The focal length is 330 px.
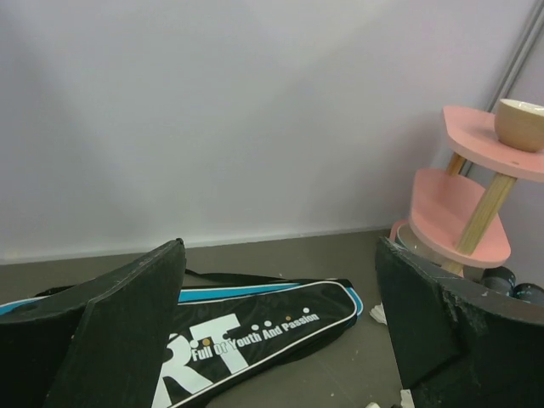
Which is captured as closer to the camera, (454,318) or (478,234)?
(454,318)

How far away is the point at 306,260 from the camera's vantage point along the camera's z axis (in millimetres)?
777

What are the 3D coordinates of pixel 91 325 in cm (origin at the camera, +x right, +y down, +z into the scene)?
(-4.3, 2.8, 7.7)

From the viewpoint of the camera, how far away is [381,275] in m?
0.138

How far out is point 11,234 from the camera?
630mm

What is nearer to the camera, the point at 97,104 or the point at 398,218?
the point at 97,104

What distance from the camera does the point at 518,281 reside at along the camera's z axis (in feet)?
2.700

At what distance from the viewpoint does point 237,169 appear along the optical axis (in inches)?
28.57

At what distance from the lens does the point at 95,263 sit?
2.179ft

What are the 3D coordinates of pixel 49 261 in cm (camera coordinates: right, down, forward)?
(-45.0, 11.3, 65.2)

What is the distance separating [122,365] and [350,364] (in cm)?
54.9

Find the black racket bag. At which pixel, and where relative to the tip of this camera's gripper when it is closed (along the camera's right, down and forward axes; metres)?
(256, 332), offset (-0.035, 0.196, 0.406)

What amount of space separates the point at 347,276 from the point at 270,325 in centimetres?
25.0

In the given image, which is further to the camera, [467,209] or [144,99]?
[467,209]

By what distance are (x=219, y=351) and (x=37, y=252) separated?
0.443 meters

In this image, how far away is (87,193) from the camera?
640 millimetres

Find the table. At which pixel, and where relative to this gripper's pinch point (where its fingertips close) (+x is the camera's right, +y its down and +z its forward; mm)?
(340, 246), offset (161, 88, 691)

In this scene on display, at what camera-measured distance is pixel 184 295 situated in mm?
607

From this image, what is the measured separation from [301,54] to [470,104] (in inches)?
19.98
